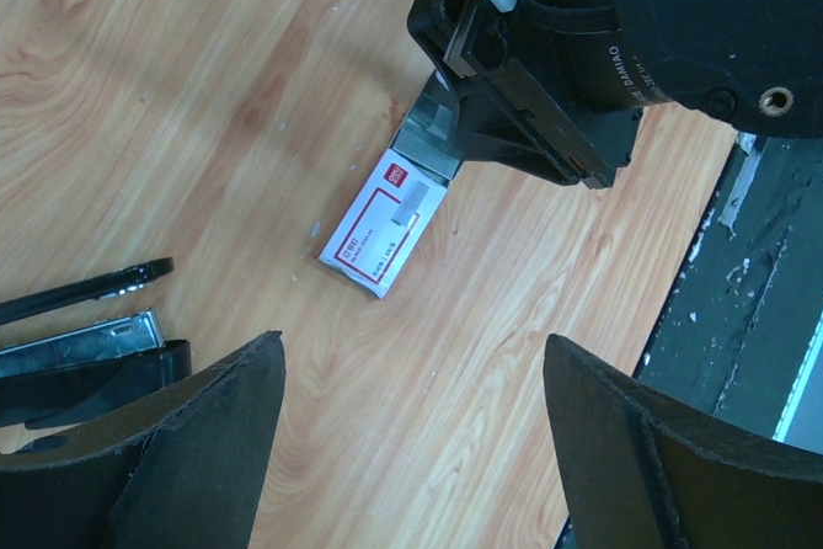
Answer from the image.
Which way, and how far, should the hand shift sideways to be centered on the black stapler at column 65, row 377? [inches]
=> left by 5.7 inches
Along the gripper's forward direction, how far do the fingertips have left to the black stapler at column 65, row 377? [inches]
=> ~1.0 inches
